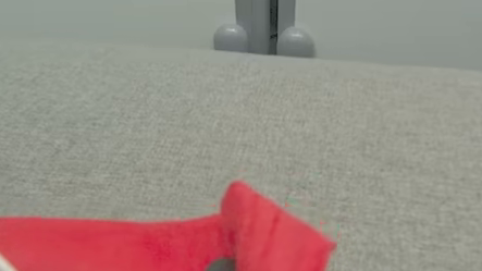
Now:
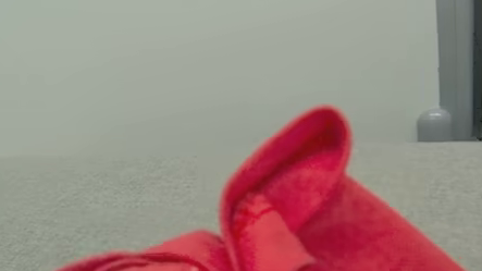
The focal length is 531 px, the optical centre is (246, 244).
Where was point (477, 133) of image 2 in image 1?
[272, 56]
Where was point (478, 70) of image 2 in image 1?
out of view
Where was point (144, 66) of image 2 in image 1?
out of view
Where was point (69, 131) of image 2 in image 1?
out of view
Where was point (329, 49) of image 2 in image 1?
out of view
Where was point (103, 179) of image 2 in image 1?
out of view
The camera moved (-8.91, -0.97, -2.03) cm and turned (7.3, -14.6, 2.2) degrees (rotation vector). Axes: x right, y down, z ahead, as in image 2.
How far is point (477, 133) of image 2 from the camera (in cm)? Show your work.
Same point in image 1: (272, 56)
Lens distortion: small
Without the rotation = (272, 56) rotated by (-7.3, 14.6, -2.2) degrees = (403, 120)
Parallax in x = 403 - 477 = -74 px
Pixels from centre = 403 - 246 = 157 px
Depth = (focal length · move right - pixels from centre · move ahead) / parallax = (531 · (-8.91) - 157 · (-2.03)) / (-74) = (-4731.21 - (-318.71)) / (-74) = -4412.5 / (-74) = 59.6 cm
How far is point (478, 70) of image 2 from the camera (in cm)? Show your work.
Same point in image 1: out of view, so can't triangulate
Depth by eye ≈ 55.9 cm
